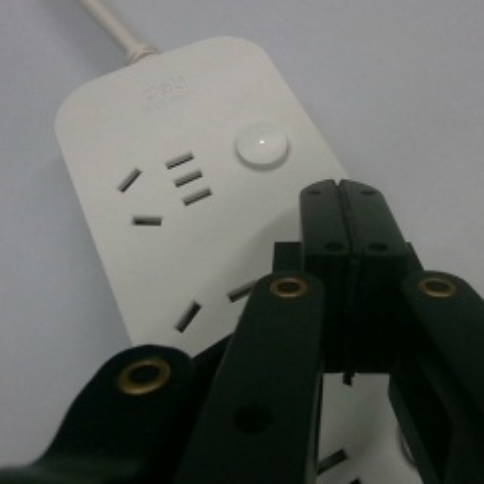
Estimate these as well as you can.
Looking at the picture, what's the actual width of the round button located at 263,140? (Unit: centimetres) 1.4 centimetres
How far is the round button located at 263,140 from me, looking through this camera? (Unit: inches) 4.9 inches
